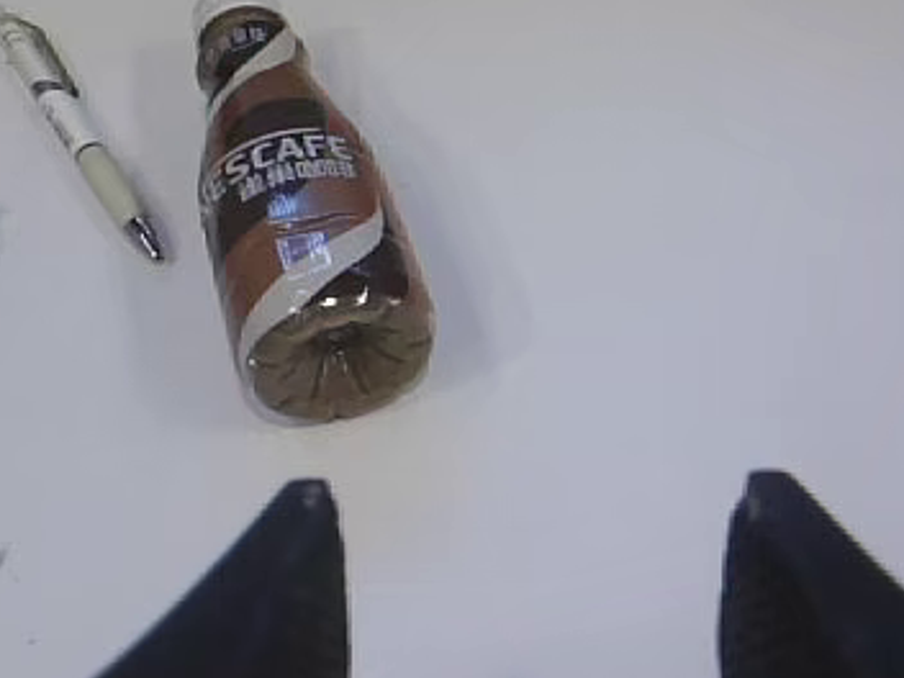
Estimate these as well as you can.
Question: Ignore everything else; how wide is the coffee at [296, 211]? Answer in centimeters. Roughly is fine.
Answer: Looks like 5 centimeters.

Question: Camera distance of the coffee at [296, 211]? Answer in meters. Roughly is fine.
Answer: Its depth is about 0.36 meters.

